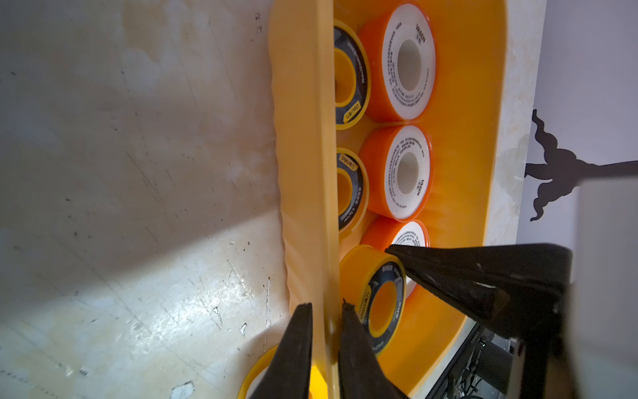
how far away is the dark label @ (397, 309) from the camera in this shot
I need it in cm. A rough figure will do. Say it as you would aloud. fourteen centimetres
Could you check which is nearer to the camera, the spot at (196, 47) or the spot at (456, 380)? the spot at (196, 47)
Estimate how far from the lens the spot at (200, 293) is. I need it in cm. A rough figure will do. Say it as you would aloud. twelve centimetres
